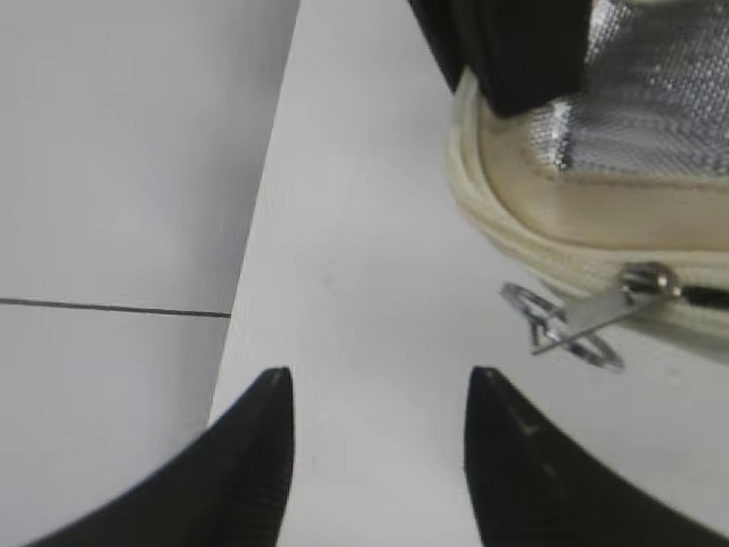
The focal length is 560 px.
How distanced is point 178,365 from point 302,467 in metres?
0.141

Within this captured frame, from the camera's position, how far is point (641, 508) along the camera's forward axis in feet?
0.228

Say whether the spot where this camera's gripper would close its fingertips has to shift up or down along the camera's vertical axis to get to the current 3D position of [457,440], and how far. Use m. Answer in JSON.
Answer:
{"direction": "down", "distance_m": 0.056}

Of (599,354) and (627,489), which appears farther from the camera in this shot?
(599,354)

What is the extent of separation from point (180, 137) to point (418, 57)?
0.186 m

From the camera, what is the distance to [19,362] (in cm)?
34.9

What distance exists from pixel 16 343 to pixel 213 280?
5.43 inches

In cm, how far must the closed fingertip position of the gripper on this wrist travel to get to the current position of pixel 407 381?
18.5

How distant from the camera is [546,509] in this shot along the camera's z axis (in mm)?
71

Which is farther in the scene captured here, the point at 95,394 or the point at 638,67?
the point at 95,394

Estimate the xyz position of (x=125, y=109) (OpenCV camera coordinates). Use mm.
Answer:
(-160, -97, 379)

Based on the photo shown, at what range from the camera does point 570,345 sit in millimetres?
248

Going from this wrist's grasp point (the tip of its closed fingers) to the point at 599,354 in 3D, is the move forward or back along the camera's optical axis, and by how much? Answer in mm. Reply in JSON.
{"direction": "forward", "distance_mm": 120}

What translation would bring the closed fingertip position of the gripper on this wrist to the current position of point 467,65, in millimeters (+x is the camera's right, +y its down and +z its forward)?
(20, -78, 7)

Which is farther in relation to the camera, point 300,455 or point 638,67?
point 300,455

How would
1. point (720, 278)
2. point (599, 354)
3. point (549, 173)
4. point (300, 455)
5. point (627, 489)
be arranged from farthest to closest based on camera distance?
point (300, 455) > point (599, 354) > point (549, 173) > point (720, 278) > point (627, 489)

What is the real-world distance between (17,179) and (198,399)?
0.205 meters

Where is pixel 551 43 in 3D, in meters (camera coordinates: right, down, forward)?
(0.038, -0.043, 0.116)

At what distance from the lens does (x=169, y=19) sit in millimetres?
394

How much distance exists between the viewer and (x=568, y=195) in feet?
0.399

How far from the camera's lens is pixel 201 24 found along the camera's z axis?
16.23 inches

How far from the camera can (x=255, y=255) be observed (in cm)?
40.6

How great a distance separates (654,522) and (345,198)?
298 millimetres

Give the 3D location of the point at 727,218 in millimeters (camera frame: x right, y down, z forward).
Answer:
(65, -7, 101)

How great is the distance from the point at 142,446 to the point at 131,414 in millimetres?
28

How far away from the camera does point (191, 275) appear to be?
1.404 feet

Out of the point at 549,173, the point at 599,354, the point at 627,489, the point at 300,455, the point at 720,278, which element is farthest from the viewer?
the point at 300,455
